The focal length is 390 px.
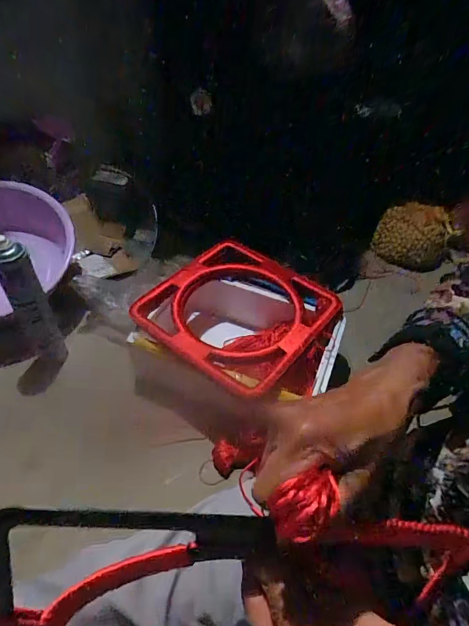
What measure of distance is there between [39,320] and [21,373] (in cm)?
12.2

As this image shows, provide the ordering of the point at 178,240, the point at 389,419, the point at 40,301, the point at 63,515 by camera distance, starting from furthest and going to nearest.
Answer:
the point at 178,240
the point at 40,301
the point at 389,419
the point at 63,515

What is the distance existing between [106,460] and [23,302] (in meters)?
0.38

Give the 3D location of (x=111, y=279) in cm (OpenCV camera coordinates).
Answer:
(-31.2, -8.4, 98.4)

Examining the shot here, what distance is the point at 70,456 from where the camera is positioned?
2.483 feet

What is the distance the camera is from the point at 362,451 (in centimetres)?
23.4

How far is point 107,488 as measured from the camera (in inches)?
28.86

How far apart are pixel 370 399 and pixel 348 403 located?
18 millimetres

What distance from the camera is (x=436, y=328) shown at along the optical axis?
1.053 feet

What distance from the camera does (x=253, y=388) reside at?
0.68 metres

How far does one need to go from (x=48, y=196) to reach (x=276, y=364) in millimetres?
696

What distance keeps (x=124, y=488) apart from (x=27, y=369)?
354mm

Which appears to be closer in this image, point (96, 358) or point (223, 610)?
point (223, 610)

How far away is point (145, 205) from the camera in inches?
42.54

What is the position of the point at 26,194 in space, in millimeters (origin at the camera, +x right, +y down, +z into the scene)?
(-488, -277, 913)

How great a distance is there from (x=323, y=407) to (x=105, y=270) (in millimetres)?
937

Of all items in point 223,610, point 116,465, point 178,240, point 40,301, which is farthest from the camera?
point 178,240

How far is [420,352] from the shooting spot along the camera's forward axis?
29.6 centimetres

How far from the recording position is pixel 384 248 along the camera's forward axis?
3.770ft

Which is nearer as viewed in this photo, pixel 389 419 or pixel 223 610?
pixel 389 419

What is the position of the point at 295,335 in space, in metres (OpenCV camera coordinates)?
(0.118, 0.043, 0.753)

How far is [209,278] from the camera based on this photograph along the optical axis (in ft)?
2.85
